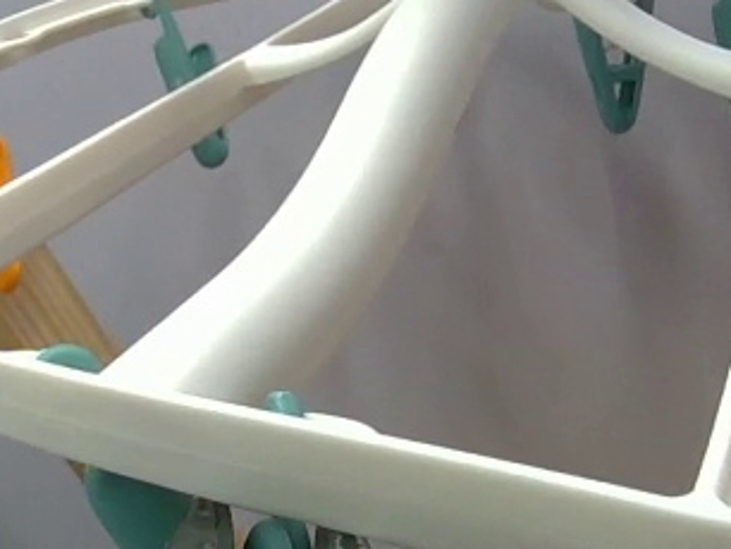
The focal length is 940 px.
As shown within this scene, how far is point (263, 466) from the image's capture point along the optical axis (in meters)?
0.12

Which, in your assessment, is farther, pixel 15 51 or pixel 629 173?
pixel 629 173

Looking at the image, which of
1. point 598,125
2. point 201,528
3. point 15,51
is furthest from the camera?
point 598,125

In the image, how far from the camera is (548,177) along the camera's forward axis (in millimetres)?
493

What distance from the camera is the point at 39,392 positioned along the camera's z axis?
0.13 meters

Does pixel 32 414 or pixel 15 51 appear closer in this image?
pixel 32 414

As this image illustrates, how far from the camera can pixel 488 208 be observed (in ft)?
1.67

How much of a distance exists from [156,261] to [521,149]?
8.83 inches

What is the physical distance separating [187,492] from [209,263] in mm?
443

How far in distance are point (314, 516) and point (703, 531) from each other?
0.05 metres

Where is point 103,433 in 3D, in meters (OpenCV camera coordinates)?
(-0.036, 0.022, 0.127)

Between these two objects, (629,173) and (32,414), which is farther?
(629,173)

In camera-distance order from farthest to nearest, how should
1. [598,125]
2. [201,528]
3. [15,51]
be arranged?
[598,125] > [15,51] > [201,528]

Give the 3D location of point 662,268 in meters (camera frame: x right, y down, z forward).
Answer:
(0.150, -0.002, 0.496)

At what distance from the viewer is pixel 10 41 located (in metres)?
0.34

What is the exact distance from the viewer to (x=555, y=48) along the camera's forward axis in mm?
467

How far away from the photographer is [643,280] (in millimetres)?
502

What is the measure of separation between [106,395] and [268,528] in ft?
0.09

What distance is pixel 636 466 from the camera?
1.804 ft

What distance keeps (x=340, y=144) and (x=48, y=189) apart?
8.4cm

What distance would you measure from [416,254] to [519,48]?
0.12m

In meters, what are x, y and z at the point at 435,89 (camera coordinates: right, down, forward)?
(0.014, -0.038, 0.204)

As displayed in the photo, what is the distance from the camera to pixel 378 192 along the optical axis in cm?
17.9
